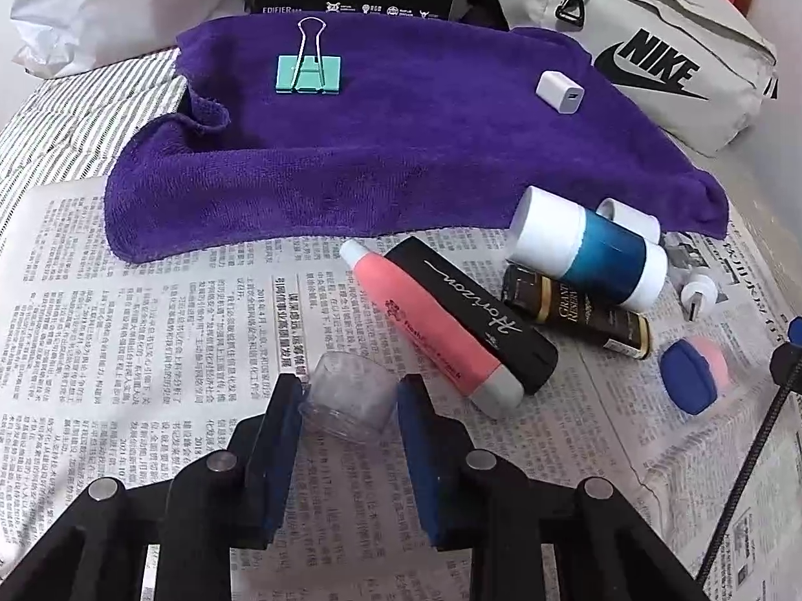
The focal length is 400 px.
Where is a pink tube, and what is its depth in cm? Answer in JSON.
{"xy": [468, 365], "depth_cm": 12.7}
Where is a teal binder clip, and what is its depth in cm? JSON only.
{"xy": [299, 73], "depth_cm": 23.3}
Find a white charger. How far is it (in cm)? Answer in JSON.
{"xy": [557, 90], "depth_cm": 25.7}
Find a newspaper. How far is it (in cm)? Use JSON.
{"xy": [101, 365], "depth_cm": 12.7}
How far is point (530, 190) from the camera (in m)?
0.157
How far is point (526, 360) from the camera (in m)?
0.133
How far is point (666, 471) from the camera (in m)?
0.110
